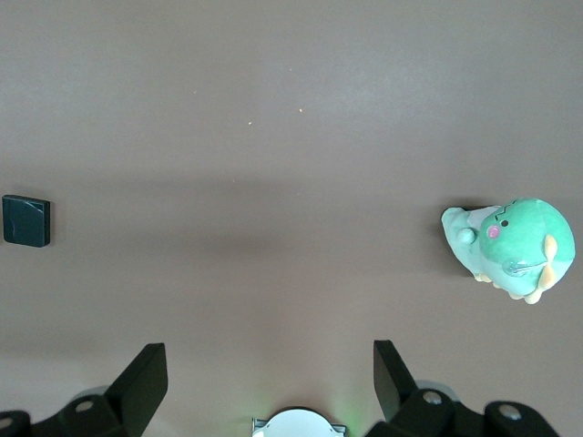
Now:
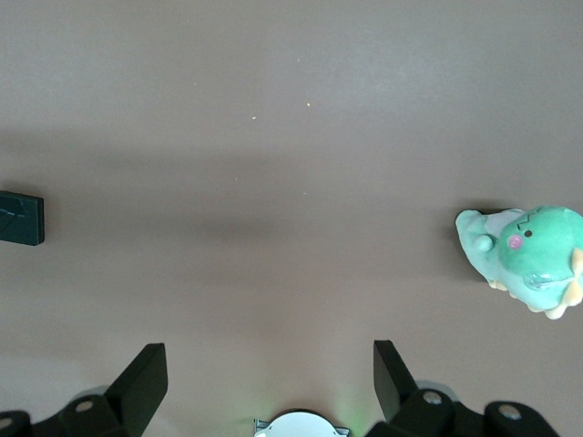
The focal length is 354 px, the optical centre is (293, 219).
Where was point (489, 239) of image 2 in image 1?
[471, 232]
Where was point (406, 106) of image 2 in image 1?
[391, 110]
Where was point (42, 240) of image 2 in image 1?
[47, 242]
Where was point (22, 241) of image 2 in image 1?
[28, 243]
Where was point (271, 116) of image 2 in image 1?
[265, 121]
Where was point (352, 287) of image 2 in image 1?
[345, 283]
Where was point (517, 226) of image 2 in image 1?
[495, 217]
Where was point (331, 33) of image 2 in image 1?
[320, 44]
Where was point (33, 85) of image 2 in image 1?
[43, 95]
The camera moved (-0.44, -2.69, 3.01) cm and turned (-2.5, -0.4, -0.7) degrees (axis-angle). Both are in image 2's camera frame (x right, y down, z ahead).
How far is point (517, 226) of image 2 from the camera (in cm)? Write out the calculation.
Match in image 1: (495, 217)
Lens distortion: small
With the camera's turn undone = (495, 217) rotated by (2.5, 0.4, 0.7) degrees = (499, 204)
Parallax in y = 204 - 226 = -22 px
Pixels from centre = 204 - 219 = -15 px
Depth = (focal length * move down - pixels from centre * move ahead) / parallax = (354 * (-2.69) - (-15) * 3.01) / (-22) = (-952.26 - (-45.15)) / (-22) = -907.11 / (-22) = 41.2 cm
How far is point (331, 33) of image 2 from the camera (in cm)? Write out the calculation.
Match in image 1: (320, 44)
Lens distortion: small
With the camera's turn undone = (320, 44) rotated by (2.5, 0.4, 0.7) degrees = (325, 25)
Parallax in y = 25 - 33 = -8 px, too small to triangulate
Estimated depth ≈ 48.6 cm
